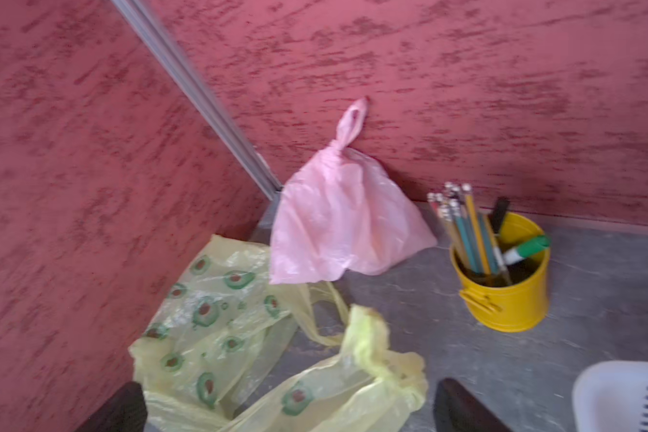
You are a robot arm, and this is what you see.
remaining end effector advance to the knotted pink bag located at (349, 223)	0.36 m
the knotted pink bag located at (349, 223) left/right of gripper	Right
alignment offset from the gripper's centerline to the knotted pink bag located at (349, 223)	0.09 m to the right, 0.13 m down
